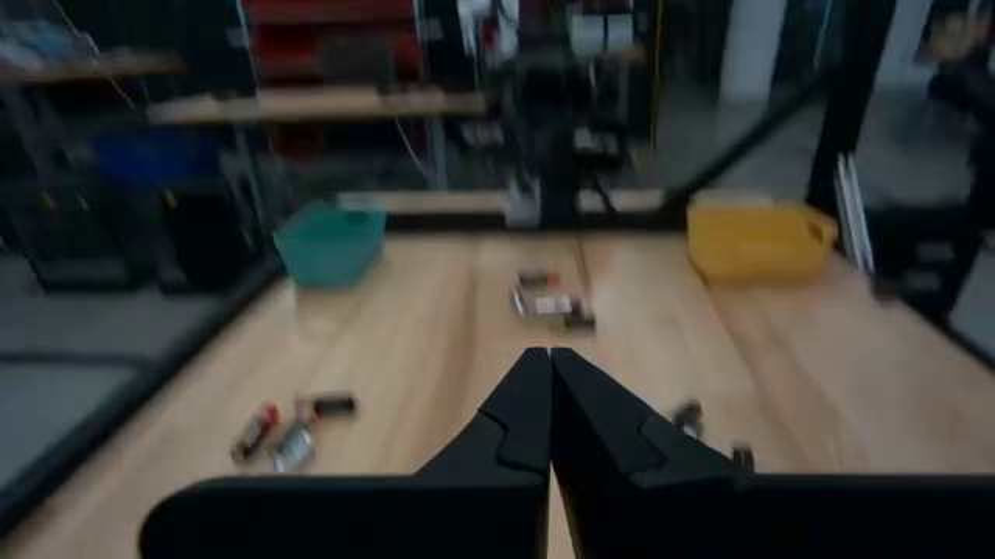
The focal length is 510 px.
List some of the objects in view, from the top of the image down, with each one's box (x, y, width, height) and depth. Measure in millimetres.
1. red storage bin: [253, 25, 168, 56]; 3381 mm
2. wooden workbench: [0, 51, 185, 34]; 3107 mm
3. wooden workbench: [148, 87, 339, 37]; 2879 mm
4. blue bin: [92, 129, 129, 59]; 2906 mm
5. teal plastic bin: [274, 202, 112, 85]; 609 mm
6. yellow plastic bin: [687, 202, 151, 82]; 666 mm
7. wooden workbench: [0, 234, 995, 325]; 433 mm
8. battery: [518, 269, 42, 20]; 613 mm
9. battery: [533, 295, 48, 22]; 541 mm
10. battery: [297, 393, 59, 25]; 411 mm
11. battery: [230, 404, 50, 59]; 394 mm
12. battery: [271, 421, 43, 51]; 364 mm

